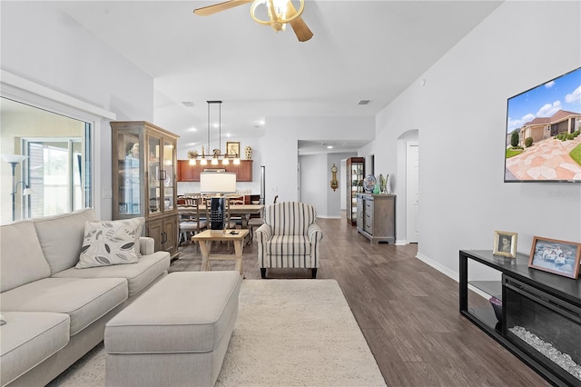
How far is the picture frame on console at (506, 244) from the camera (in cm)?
249.4
